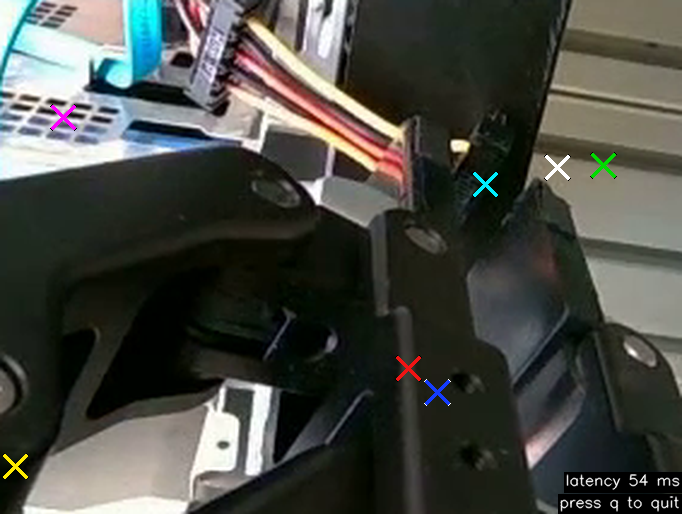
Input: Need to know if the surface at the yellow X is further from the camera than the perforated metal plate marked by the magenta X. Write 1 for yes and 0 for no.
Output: 0
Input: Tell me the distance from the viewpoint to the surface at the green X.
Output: About 0.358 m from the camera.
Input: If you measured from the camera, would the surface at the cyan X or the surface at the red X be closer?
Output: The surface at the red X, it seems.
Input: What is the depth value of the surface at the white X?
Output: Looks like 0.359 m.
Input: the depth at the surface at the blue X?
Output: 0.091 m, roughly.
